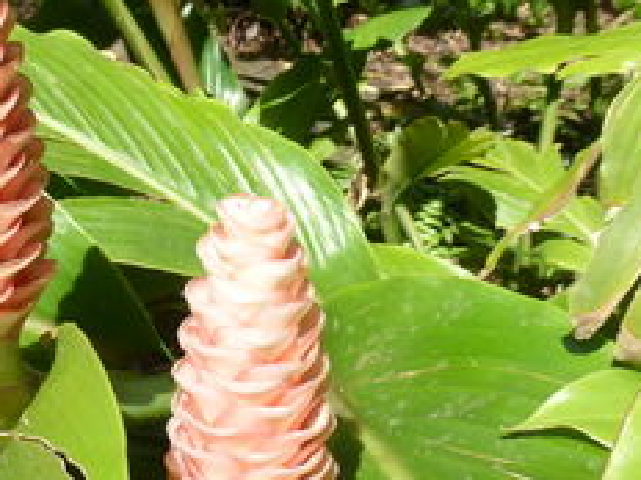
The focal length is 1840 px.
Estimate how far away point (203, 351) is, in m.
0.528
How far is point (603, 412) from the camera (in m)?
0.512
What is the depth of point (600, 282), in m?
0.528
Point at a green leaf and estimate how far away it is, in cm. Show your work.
Pixel: (183, 150)
Edge pixels: (26, 70), (368, 246)
Size in the image = sqrt((368 - 26)^2 + (246 - 70)^2) = 385 px
Real size ≈ 16.0 cm
Distance = focal length * real size / size in the image = 1840 * 16.0 / 385 = 76.5 cm
